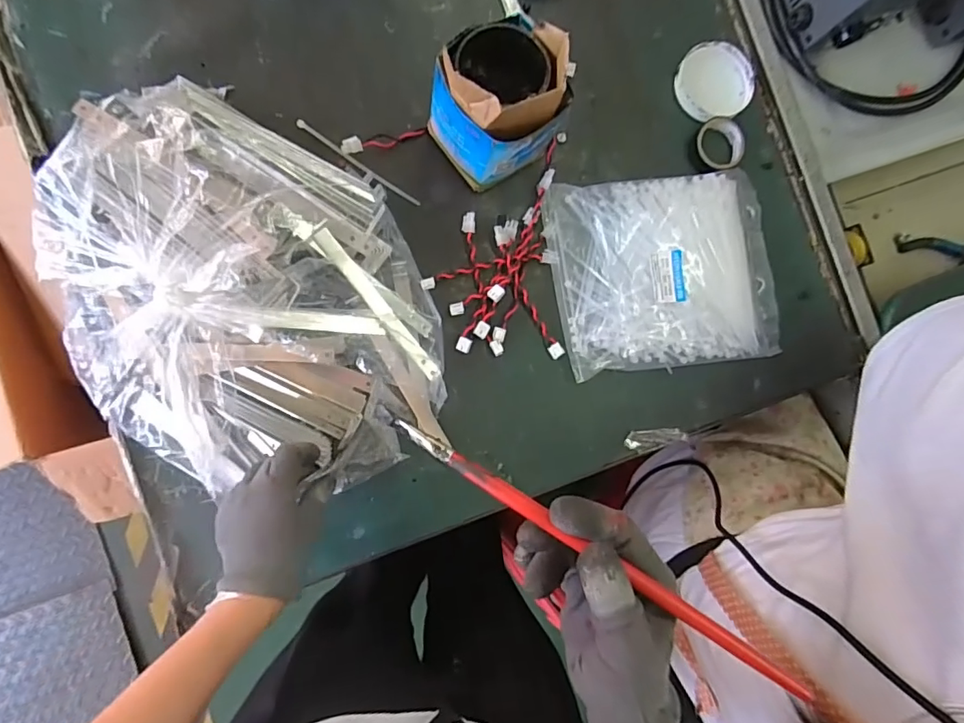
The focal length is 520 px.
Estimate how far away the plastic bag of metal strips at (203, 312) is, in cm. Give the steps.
Edge pixels: (216, 88), (216, 498)
Real span ≈ 37.0 cm
Apparent span = 498 - 88 = 410 px
Distance from the camera = focal length · real span / apparent span = 520 · 37.0 / 410 = 46.9 cm
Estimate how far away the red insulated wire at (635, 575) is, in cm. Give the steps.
Edge pixels: (395, 420), (810, 695)
Real span ≈ 26.8 cm
Apparent span = √((810 - 395)² + (695 - 420)²) = 498 px
Distance from the camera = focal length · real span / apparent span = 520 · 26.8 / 498 = 28.0 cm
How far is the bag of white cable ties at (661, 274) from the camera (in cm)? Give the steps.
Edge pixels: (554, 285), (767, 255)
Real span ≈ 23.1 cm
Apparent span = √((767 - 554)² + (285 - 255)²) = 215 px
Distance from the camera = focal length · real span / apparent span = 520 · 23.1 / 215 = 55.9 cm
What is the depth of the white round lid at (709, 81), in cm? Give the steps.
Edge pixels: (705, 41), (705, 122)
Real span ≈ 9.1 cm
Apparent span = 122 - 41 = 81 px
Distance from the camera = focal length · real span / apparent span = 520 · 9.1 / 81 = 58.4 cm
